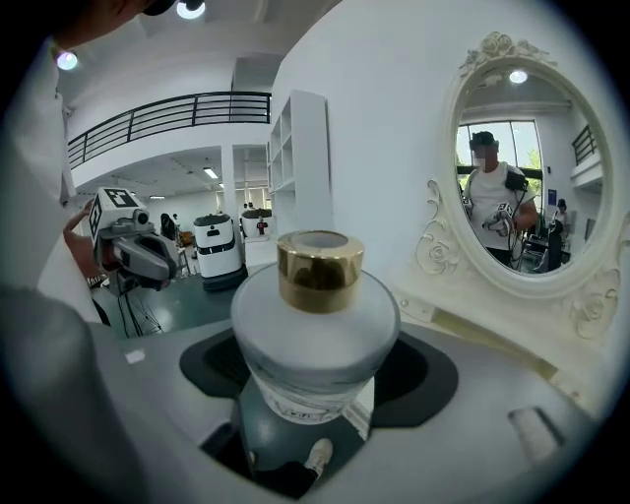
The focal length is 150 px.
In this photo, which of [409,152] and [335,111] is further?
[335,111]

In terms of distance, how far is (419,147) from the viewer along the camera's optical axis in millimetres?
434

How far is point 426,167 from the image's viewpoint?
435 mm

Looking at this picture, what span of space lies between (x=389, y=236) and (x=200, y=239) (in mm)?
2446

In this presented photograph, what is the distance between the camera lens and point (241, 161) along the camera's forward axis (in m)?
3.69

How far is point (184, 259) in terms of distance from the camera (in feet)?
9.59

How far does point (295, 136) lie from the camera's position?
88.4cm

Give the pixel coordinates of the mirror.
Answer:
(536,166)

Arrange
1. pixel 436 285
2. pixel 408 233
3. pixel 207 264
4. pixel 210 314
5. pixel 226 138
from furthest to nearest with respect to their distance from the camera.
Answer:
pixel 226 138, pixel 207 264, pixel 210 314, pixel 408 233, pixel 436 285

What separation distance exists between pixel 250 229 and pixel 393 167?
2.20m

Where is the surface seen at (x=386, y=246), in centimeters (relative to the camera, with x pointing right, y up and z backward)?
(36.3, 1.7, -71.6)

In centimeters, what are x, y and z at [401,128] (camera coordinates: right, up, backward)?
(36.5, 51.7, -47.5)

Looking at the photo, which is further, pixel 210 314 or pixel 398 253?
pixel 210 314

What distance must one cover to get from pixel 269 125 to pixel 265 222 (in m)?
2.41

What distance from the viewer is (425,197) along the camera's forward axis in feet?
1.53

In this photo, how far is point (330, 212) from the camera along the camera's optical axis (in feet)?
3.69

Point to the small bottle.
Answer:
(318, 324)

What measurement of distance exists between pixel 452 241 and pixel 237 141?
146.69 inches

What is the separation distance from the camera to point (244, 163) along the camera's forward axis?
3.75 meters
